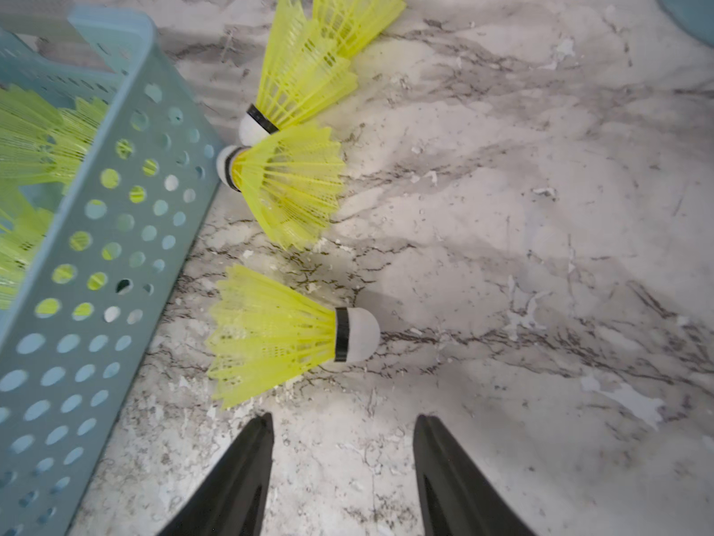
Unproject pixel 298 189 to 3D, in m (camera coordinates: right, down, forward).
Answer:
(-0.038, -0.047, 0.190)

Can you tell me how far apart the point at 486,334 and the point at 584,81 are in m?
0.152

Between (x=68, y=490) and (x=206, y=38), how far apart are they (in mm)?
305

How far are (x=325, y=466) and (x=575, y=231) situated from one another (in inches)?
6.91

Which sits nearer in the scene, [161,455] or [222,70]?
[161,455]

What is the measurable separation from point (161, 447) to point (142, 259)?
4.09 inches

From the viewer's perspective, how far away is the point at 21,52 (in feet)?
0.572

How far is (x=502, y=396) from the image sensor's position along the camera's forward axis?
155mm

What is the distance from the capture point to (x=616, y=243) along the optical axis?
0.165 m

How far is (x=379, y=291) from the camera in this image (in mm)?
175

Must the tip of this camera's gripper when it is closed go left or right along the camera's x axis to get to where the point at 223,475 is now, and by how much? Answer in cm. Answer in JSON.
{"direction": "left", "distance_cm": 2.5}

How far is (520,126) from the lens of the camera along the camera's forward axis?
0.611 ft

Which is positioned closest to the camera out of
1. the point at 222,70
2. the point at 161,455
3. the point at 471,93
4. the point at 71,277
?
the point at 71,277

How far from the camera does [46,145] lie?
0.618 ft

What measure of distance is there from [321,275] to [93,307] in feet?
0.377

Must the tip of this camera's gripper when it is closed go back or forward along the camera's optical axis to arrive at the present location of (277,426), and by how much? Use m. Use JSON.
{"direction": "forward", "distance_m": 0.069}

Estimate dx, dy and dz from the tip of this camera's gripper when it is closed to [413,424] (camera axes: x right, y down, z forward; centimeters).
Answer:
(3.5, 2.4, 6.2)

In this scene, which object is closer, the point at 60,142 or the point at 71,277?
the point at 71,277

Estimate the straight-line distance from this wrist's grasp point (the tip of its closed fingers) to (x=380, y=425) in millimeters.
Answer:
71

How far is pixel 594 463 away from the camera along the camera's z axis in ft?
0.474

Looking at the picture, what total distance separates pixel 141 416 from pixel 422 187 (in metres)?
0.215

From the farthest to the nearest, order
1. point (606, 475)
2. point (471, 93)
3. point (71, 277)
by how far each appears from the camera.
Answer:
point (471, 93), point (606, 475), point (71, 277)

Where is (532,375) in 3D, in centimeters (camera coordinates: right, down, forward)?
(8.5, 4.9, 15.5)

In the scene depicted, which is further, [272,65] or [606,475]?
[272,65]

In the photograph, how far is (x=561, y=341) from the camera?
0.158 m

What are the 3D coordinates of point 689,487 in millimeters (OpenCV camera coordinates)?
(140, 87, 139)

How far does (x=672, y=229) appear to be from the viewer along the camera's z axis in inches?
6.41
